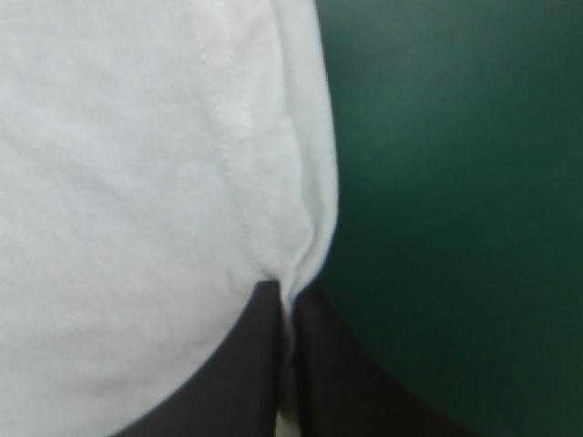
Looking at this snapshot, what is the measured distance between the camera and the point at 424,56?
0.315 ft

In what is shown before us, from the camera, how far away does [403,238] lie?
10.9 centimetres

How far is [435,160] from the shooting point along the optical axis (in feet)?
0.339

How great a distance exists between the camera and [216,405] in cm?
6.6

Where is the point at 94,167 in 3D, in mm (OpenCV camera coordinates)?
(-44, -7, 103)

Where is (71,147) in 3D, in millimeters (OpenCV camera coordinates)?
(-49, -11, 102)

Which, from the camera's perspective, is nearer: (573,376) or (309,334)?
(309,334)

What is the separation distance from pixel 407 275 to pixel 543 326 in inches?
1.54

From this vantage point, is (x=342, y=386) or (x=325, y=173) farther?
(x=325, y=173)

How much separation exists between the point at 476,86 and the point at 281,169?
0.046m

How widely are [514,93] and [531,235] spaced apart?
3.5cm

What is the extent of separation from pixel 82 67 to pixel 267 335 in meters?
0.068

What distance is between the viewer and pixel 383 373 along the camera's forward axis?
0.076 meters

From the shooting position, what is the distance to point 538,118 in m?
0.100

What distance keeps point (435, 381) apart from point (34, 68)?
124 mm

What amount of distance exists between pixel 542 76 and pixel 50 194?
113 millimetres

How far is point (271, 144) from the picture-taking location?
0.330 feet

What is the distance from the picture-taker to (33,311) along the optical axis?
0.114 m

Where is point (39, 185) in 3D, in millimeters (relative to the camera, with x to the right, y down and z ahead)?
(-57, -2, 105)

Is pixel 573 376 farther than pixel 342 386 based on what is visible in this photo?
Yes

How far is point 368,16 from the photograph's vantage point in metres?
0.094
